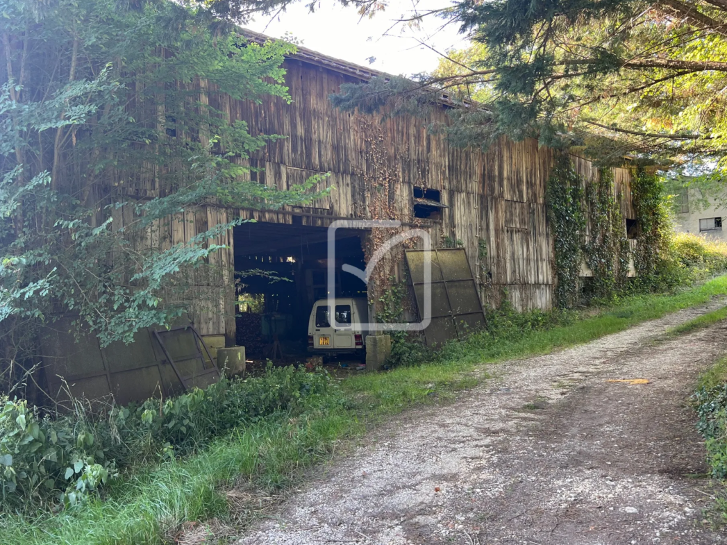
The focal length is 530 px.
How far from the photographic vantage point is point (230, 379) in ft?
27.8

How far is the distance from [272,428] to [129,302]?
2.27 meters

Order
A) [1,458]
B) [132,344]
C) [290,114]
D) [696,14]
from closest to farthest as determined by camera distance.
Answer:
[1,458] → [696,14] → [132,344] → [290,114]

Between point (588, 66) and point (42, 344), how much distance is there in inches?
294

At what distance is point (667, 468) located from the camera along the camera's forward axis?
13.5 feet

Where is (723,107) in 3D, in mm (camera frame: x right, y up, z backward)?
(5701, 2603, -8177)

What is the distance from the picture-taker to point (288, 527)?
3.83 m

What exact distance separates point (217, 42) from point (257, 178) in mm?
2874

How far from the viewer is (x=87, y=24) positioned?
6327mm

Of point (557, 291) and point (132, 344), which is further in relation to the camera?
point (557, 291)

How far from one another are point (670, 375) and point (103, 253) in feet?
24.8

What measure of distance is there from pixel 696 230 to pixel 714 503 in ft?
132

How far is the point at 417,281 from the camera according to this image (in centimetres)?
1215

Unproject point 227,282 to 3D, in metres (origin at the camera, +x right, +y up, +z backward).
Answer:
(-2.21, -0.16, -8.68)

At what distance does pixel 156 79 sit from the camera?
6892mm

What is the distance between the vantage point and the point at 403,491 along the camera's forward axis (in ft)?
13.8

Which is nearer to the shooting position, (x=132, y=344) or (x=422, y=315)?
(x=132, y=344)

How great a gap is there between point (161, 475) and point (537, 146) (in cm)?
1383

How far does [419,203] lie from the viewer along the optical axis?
12620mm

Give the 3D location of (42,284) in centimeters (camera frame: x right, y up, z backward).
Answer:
(-314, -12, -527)

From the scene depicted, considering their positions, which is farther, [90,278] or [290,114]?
[290,114]

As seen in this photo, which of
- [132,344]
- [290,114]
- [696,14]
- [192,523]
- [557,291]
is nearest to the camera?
[192,523]

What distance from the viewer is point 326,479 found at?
463 cm
